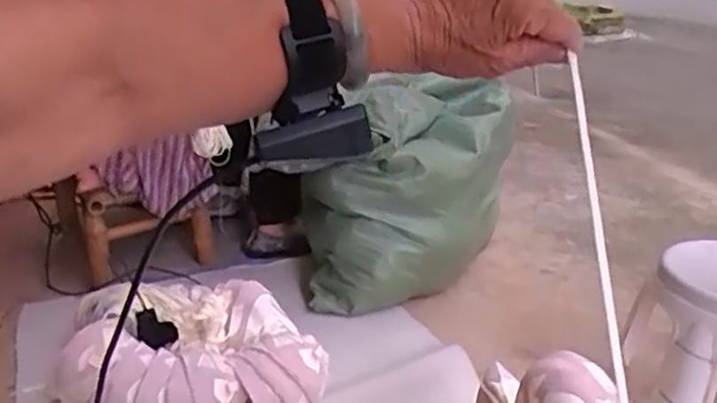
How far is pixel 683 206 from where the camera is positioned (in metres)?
2.234

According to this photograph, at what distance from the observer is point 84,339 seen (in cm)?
107.1

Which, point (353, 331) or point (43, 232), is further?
point (43, 232)

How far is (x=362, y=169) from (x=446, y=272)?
1.020 ft

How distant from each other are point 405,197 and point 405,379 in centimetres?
35.0

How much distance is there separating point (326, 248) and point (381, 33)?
1093 mm

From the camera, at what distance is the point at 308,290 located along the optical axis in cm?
152.9

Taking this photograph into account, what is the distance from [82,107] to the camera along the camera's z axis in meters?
0.325

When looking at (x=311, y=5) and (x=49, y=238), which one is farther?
(x=49, y=238)

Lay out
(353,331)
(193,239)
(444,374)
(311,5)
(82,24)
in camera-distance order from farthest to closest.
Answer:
(193,239) → (353,331) → (444,374) → (311,5) → (82,24)

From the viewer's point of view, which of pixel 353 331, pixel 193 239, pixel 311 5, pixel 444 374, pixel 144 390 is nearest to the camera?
pixel 311 5

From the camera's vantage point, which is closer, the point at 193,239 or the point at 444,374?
the point at 444,374

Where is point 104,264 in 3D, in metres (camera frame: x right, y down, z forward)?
(-0.558, 0.139, 1.527)

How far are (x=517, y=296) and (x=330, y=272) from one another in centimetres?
45.0

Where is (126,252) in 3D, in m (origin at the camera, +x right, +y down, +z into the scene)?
(-0.532, 0.117, 1.595)

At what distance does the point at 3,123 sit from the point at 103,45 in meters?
0.060

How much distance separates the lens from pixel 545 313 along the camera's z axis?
1.532 m

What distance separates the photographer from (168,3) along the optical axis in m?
0.340

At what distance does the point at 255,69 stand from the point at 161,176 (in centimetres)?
118.4

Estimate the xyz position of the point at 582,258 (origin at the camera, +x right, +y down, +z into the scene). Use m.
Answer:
(0.589, 0.151, 1.831)

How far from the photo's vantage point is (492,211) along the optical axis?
63.05 inches

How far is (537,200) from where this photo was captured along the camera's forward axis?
2565 millimetres

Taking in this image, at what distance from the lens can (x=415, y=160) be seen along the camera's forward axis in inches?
54.62
